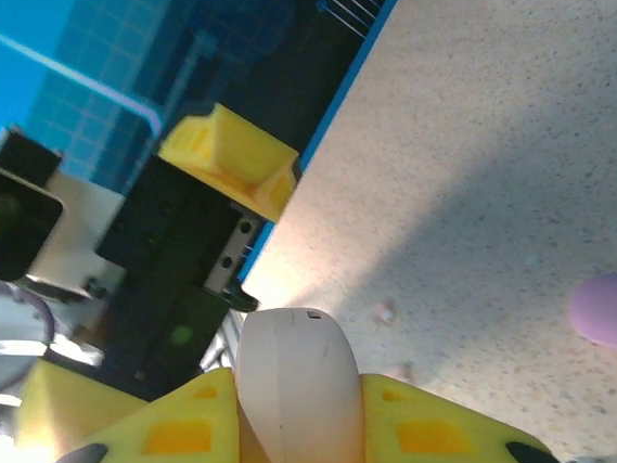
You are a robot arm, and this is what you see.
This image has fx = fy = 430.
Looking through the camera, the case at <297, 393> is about 7.8 cm away.
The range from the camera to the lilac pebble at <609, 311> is 22.9 cm.
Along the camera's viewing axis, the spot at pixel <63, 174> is 18.9 cm out.
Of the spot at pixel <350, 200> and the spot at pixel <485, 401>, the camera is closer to the spot at pixel <485, 401>.
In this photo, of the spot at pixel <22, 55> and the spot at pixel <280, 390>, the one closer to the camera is the spot at pixel <280, 390>.
